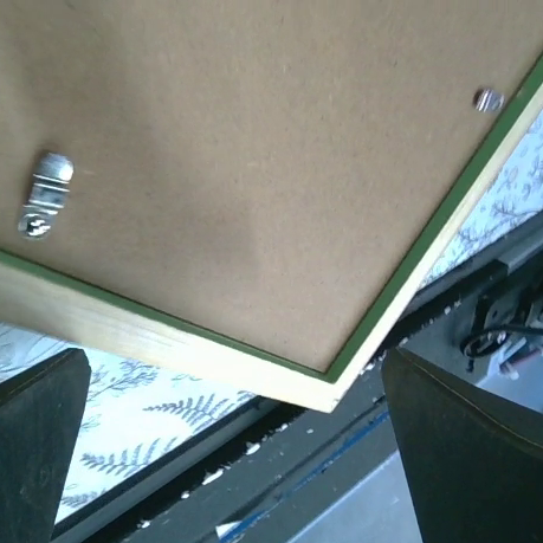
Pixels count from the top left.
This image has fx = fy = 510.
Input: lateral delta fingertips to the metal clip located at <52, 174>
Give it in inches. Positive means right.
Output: -1.9
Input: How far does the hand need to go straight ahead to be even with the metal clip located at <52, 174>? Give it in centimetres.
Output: 2.5
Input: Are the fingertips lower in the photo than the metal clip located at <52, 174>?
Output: yes
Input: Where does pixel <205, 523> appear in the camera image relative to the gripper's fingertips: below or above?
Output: below
